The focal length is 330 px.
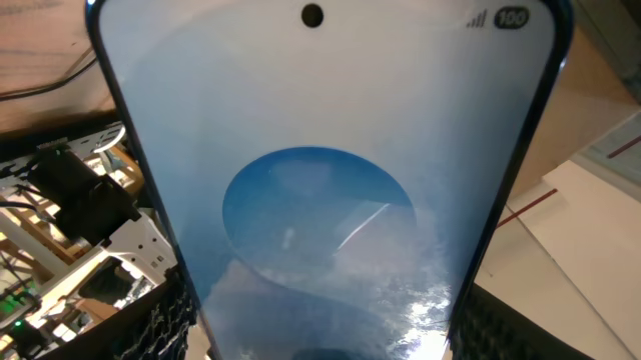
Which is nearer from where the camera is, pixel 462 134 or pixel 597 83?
pixel 462 134

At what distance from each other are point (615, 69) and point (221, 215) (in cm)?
105.5

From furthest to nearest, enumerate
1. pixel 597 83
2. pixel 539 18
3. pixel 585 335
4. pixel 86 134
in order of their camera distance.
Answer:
pixel 585 335 > pixel 597 83 > pixel 86 134 > pixel 539 18

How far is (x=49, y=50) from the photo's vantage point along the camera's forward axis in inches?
13.03

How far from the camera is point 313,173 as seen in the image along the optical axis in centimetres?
7.2

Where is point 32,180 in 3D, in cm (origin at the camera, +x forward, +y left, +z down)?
(42.6, 38.4, 0.0)

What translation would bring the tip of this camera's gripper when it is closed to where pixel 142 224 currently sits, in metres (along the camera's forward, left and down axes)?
(0.345, 0.245, 0.027)

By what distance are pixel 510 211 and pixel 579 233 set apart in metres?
0.76

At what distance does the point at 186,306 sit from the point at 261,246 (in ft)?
0.11

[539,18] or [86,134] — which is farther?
[86,134]

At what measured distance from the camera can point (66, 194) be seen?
427mm

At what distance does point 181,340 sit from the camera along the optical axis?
0.09m

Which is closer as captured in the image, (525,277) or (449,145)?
(449,145)

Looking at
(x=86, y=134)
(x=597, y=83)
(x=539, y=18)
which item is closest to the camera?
(x=539, y=18)

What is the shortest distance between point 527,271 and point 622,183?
113.9 centimetres

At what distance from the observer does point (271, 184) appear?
0.07 m

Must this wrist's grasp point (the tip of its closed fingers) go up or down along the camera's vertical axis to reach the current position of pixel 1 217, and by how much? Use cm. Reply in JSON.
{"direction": "down", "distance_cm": 14.7}

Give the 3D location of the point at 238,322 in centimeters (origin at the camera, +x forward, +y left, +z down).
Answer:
(9.9, 2.6, 4.3)

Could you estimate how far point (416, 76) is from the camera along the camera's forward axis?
0.06 meters

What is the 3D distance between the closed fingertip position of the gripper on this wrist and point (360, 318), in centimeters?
1.4

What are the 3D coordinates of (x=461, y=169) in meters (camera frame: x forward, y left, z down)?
(0.067, -0.029, -0.002)

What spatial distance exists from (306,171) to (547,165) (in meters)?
0.97

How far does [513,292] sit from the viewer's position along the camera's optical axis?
2.60m

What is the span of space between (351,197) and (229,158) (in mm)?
28

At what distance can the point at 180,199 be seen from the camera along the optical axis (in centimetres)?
7.7

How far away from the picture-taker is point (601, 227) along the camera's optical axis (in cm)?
199.3

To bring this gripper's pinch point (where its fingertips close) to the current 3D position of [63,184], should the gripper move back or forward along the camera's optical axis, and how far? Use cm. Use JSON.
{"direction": "forward", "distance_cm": 33.3}
